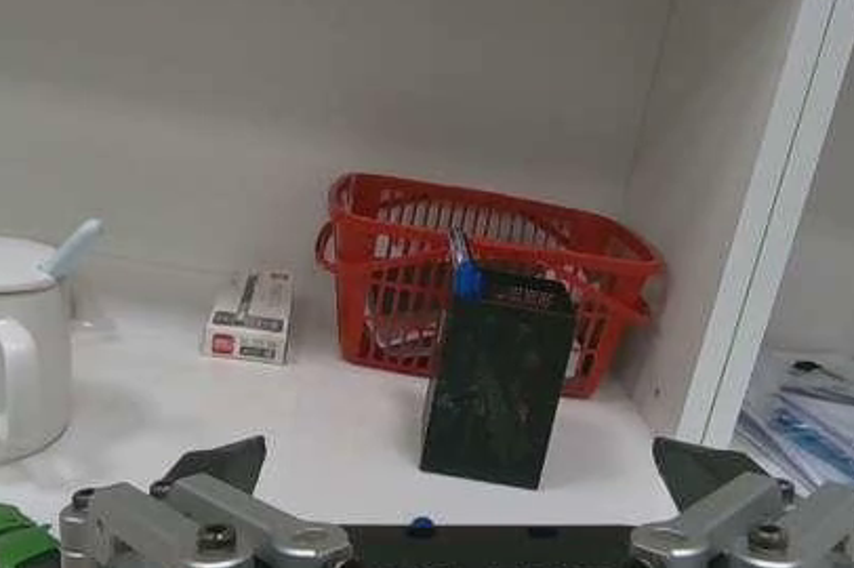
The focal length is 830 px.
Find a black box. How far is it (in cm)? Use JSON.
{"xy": [497, 383], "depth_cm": 45.1}
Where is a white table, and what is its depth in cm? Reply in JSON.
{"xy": [287, 436], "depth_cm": 47.7}
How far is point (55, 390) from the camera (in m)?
0.417
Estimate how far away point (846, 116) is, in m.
0.710
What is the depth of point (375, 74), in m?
0.686
